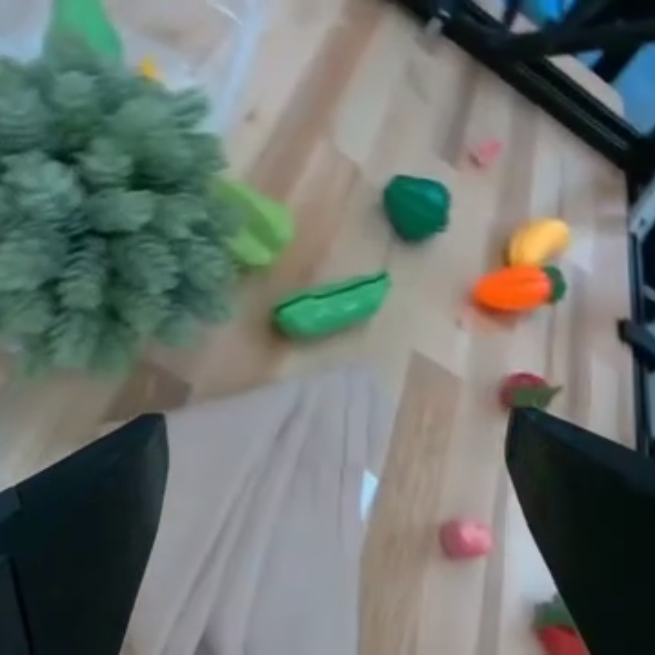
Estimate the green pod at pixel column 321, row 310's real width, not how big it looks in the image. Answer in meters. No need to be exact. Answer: 0.03m
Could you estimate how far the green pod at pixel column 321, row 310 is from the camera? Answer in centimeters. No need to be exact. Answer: 38cm
